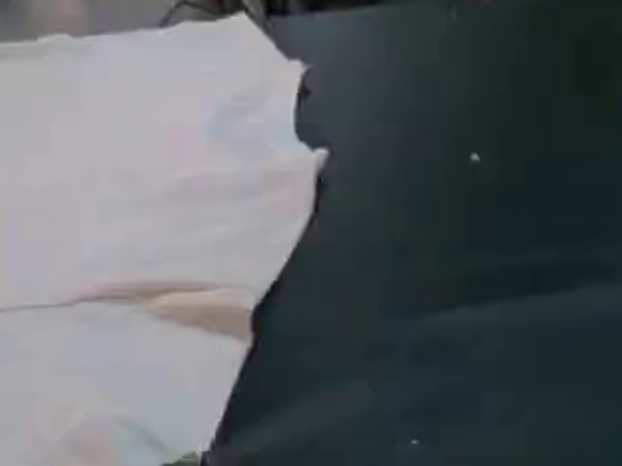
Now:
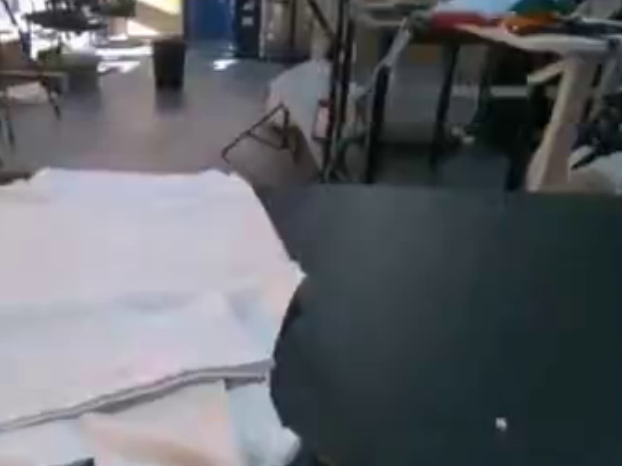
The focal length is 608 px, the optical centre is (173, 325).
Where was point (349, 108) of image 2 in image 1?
out of view
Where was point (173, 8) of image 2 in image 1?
out of view
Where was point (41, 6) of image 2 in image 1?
out of view
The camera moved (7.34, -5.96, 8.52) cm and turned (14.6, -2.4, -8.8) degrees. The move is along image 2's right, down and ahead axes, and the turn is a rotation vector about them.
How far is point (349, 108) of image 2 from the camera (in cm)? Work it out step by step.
Same point in image 1: out of view, so can't triangulate
Depth ≈ 248.8 cm
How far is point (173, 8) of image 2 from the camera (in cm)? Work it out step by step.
Same point in image 1: out of view, so can't triangulate
Depth ≈ 568.6 cm
